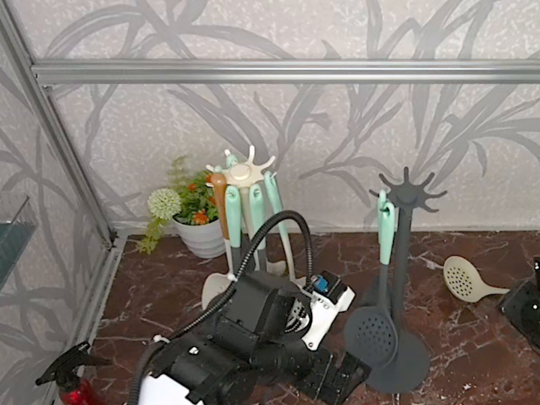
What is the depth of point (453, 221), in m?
1.259
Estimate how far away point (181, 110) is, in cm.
103.5
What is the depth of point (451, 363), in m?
1.018
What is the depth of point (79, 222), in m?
1.176
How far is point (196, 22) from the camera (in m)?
0.914
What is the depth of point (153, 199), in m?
1.073
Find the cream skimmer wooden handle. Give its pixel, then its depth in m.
(220, 180), 0.727 m
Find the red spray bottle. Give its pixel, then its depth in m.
(66, 372), 0.834 m
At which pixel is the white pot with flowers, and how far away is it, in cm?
(193, 217), 109.7 cm
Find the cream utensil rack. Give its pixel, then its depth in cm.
(246, 174), 74.3 cm
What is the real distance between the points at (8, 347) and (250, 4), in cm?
69.7
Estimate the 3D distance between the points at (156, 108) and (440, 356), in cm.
70.6
